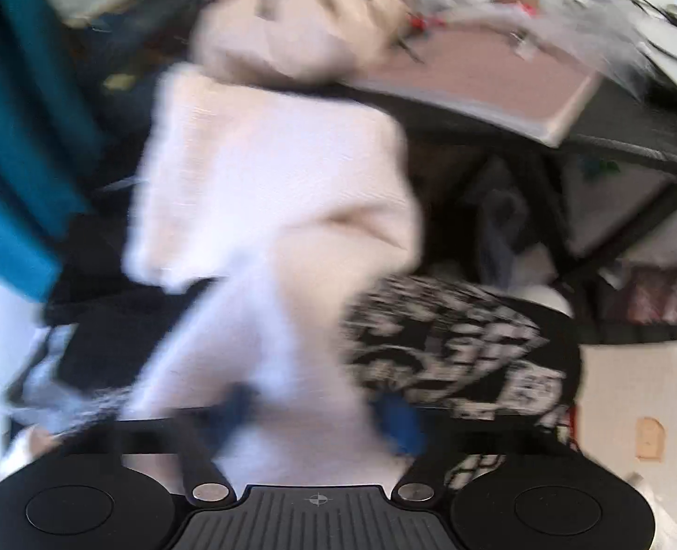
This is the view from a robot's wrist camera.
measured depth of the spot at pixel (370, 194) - 21.0 cm.
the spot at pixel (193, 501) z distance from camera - 5.1 cm.
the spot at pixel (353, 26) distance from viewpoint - 22.3 cm.
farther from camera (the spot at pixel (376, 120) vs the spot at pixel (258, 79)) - The spot at pixel (258, 79).
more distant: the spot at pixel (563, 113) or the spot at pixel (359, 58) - The spot at pixel (359, 58).
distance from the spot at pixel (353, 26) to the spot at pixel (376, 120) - 10.4 cm.
